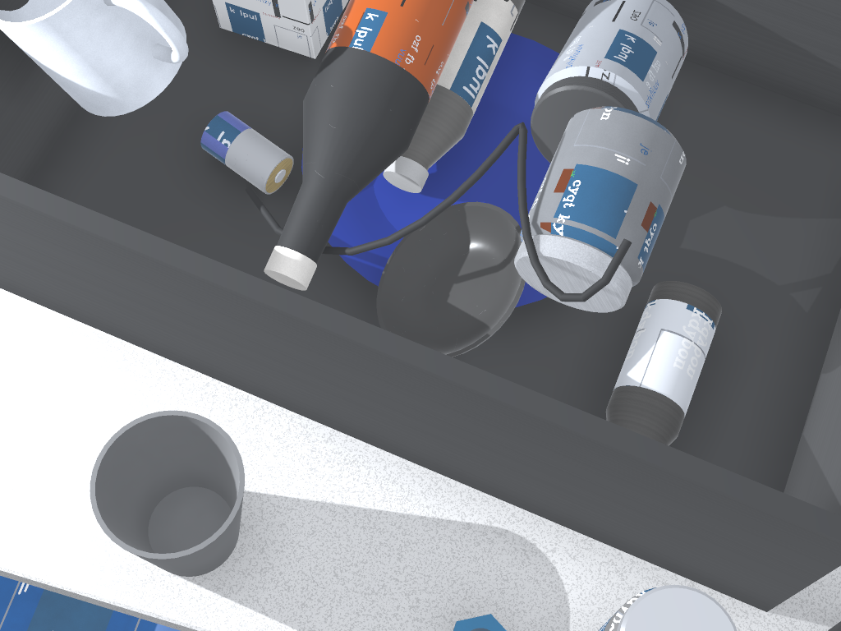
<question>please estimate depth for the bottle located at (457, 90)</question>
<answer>0.866 m</answer>
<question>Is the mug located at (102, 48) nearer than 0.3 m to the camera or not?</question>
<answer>No</answer>
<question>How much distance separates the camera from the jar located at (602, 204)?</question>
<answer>0.719 m</answer>
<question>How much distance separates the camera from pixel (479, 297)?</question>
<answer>0.811 m</answer>
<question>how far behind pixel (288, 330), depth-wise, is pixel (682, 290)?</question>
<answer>0.124 m</answer>
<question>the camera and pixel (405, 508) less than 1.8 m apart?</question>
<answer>Yes</answer>
